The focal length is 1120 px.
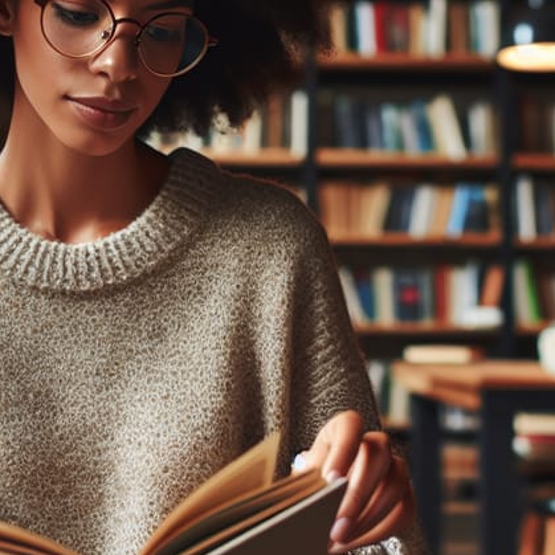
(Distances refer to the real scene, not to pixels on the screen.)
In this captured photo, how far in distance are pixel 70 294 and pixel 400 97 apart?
14.7 ft

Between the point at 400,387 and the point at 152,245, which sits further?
the point at 400,387

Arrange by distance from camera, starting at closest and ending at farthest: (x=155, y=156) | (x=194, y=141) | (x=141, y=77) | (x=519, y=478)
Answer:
(x=141, y=77) → (x=155, y=156) → (x=519, y=478) → (x=194, y=141)

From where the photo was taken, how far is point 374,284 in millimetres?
5034

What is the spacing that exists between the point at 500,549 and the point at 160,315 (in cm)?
202

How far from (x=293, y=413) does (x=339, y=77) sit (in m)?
4.33

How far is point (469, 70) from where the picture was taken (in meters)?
5.14

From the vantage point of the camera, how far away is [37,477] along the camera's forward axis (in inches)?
41.2

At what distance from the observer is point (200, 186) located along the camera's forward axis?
1.15m

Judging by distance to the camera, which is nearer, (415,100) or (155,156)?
(155,156)

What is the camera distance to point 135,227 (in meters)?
1.10

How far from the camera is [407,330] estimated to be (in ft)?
16.4

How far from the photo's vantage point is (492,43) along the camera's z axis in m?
5.02

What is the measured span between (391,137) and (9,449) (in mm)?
4103

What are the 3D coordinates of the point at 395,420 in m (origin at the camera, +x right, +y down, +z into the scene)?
(0.52, 0.64, 5.05)

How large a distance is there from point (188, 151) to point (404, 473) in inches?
17.3

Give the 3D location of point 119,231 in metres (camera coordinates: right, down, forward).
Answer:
(-0.16, -0.05, 1.12)

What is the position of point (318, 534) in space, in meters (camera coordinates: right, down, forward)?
(0.03, 0.17, 0.75)

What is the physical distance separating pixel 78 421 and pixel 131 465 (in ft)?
0.22

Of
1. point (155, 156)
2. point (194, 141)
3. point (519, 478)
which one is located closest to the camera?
point (155, 156)

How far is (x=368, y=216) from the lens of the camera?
5015 mm

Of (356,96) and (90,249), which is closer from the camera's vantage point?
(90,249)

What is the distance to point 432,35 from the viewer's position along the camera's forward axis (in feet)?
16.5
